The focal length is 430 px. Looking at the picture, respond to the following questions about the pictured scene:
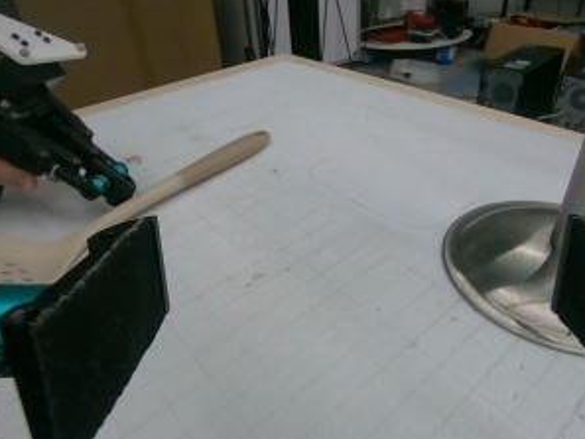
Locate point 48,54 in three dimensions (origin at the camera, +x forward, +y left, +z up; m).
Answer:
(0.310, 0.173, 0.118)

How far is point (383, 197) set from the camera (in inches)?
14.13

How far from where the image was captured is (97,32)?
1.811m

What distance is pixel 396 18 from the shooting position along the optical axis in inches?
115.73

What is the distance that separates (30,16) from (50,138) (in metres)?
1.747

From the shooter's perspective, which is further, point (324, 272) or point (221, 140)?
point (221, 140)

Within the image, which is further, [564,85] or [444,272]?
[564,85]

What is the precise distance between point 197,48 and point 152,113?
64.49 inches

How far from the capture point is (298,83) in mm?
627

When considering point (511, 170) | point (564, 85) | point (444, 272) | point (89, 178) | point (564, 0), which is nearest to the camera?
point (444, 272)

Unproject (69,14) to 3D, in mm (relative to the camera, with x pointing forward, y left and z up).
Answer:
(1746, 892, 824)

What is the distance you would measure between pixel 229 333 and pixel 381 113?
35.3cm

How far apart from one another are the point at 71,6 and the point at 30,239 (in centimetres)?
176.7

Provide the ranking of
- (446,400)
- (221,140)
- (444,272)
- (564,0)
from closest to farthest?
(446,400) → (444,272) → (221,140) → (564,0)

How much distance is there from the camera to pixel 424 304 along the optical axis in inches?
10.17

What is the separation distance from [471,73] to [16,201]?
9.081 feet

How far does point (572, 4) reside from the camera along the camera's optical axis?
2.723 m

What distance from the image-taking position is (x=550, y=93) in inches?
65.59

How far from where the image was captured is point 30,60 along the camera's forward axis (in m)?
0.296

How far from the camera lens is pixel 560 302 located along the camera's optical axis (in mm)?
89

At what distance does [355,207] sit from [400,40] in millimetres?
2801

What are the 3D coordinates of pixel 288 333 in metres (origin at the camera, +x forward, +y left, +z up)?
(0.249, 0.002, -0.066)

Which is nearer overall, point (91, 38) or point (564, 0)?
point (91, 38)
